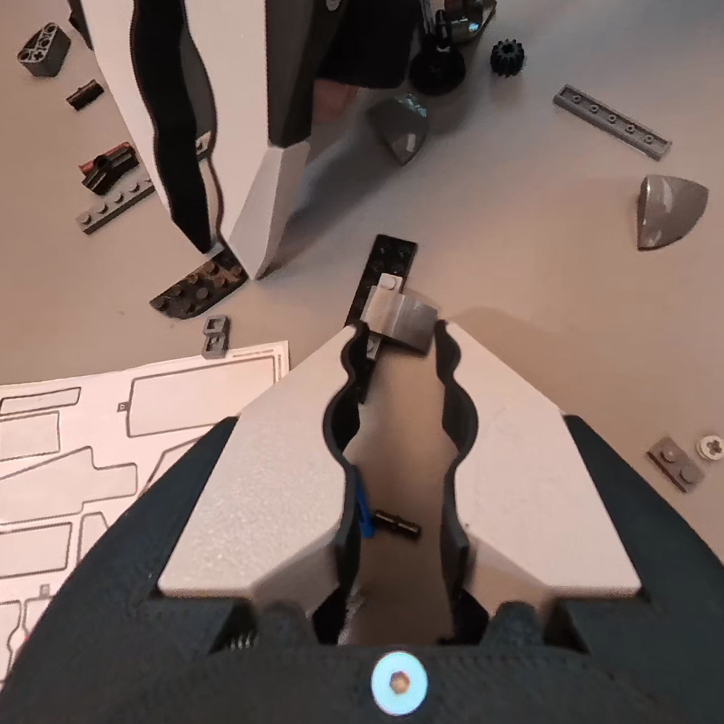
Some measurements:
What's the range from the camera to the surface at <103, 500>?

About 0.169 metres

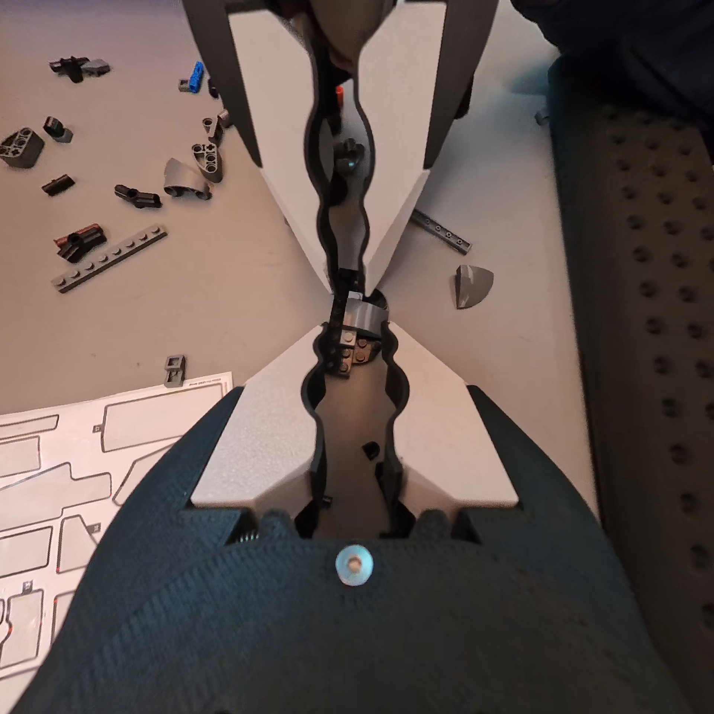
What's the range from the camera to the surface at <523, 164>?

About 0.210 metres

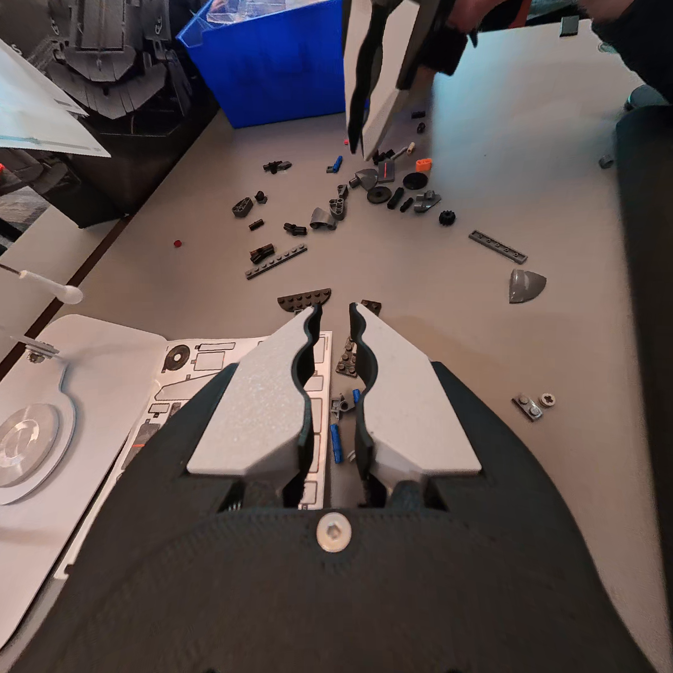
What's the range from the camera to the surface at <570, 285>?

About 0.205 metres

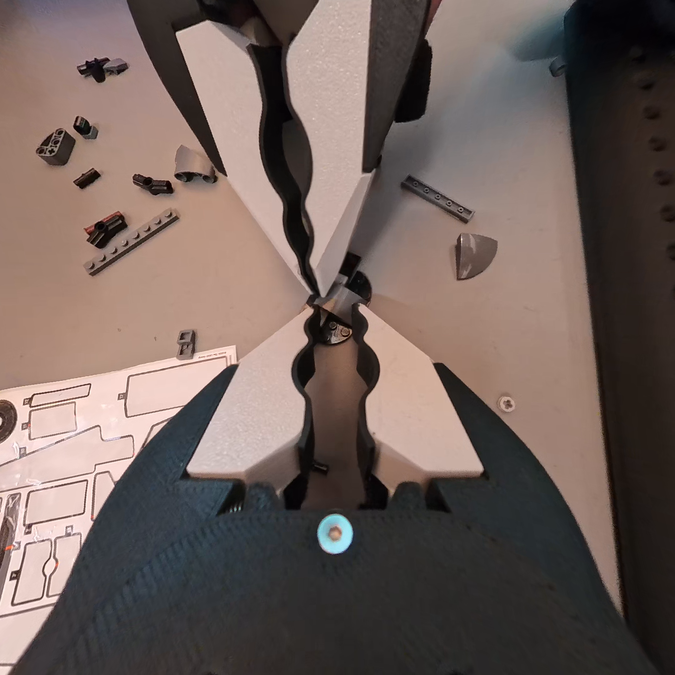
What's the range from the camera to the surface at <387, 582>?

About 0.044 metres

